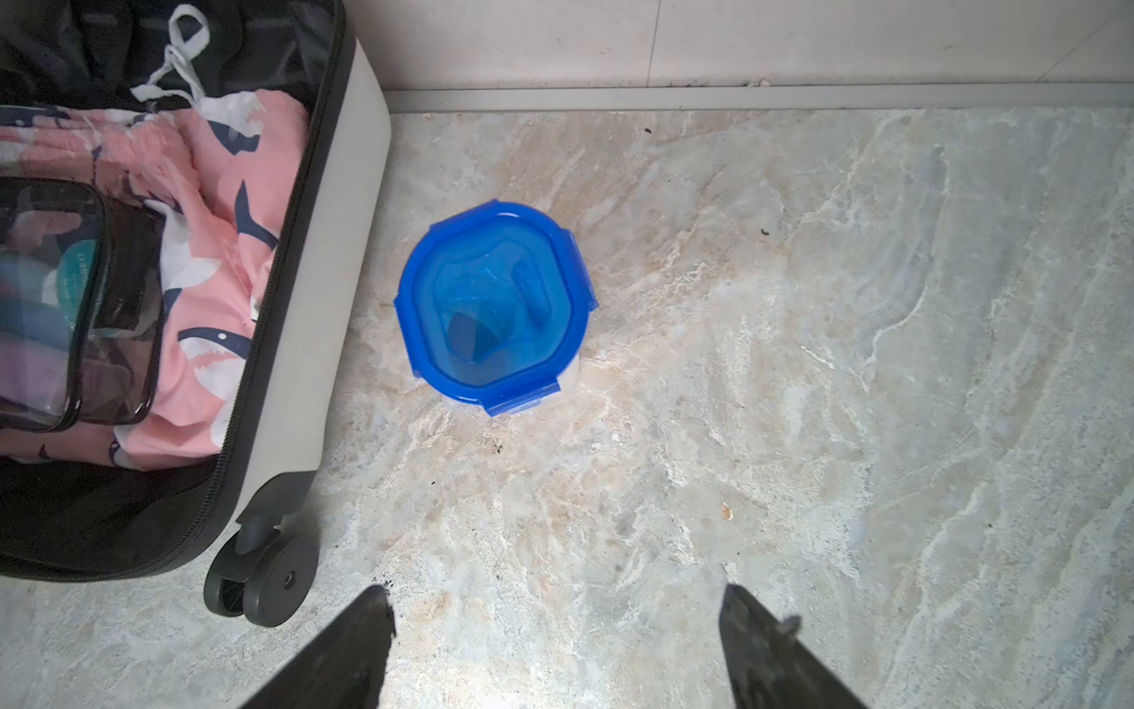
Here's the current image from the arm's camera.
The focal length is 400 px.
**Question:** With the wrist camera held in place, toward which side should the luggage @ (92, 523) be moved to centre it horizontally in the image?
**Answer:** right

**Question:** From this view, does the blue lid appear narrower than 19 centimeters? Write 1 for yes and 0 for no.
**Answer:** 1

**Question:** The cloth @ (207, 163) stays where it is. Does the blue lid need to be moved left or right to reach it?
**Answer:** left

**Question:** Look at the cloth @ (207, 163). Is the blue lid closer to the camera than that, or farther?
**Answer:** closer

